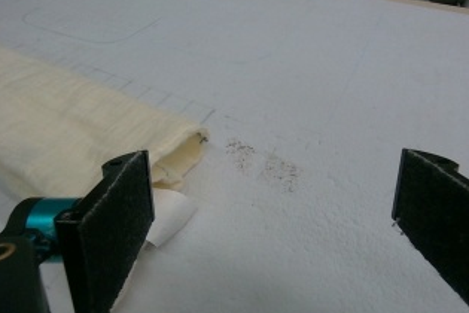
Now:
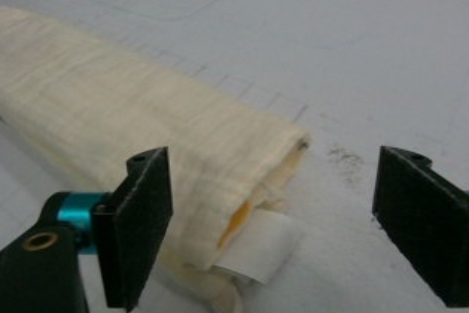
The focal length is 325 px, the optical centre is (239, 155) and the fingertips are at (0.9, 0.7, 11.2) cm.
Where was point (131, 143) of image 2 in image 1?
[61, 150]
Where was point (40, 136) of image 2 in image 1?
out of view
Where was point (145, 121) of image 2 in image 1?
[73, 131]
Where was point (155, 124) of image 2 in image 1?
[81, 133]
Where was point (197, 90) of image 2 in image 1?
[116, 100]
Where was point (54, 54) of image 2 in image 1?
out of view
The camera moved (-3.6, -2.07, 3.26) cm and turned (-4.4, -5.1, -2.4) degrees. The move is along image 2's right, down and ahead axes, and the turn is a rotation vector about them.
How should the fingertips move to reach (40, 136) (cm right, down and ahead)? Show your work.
Same point in image 1: out of view, so can't triangulate
Depth ≈ 17.5 cm
Right of the camera = (x - centre x) · depth / focal length = (40 - 239) · 17.5 / 325 = -10.7 cm
Down from the camera = (y - centre y) · depth / focal length = (136 - 155) · 17.5 / 325 = -1.0 cm
From the fingertips = (right, down, depth) - fingertips = (-10.7, -1.0, 17.5) - (0.9, 0.7, 11.2) = (-11.6, -1.7, 6.3) cm
Between the fingers? no
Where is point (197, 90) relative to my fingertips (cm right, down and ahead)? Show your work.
Same point in image 1: (116, 100)
Lens distortion: small
Without the rotation = (116, 100) rotated by (4.4, 5.1, 2.4) degrees = (149, 71)
Shift in x = 149 - 197 = -48 px
Pixels from centre = 149 - 239 = -90 px
Depth = (focal length · move right - pixels from centre · move ahead) / shift = (325 · (-3.6) - (-90) · 3.26) / (-48) = (-1170 - (-293.4)) / (-48) = -876.6 / (-48) = 18.3 cm
Right of the camera = (x - centre x) · depth / focal length = (197 - 239) · 18.3 / 325 = -2.4 cm
Down from the camera = (y - centre y) · depth / focal length = (90 - 155) · 18.3 / 325 = -3.7 cm
From the fingertips = (right, down, depth) - fingertips = (-2.4, -3.7, 18.3) - (0.9, 0.7, 11.2) = (-3.3, -4.4, 7.1) cm
Between the fingers? no
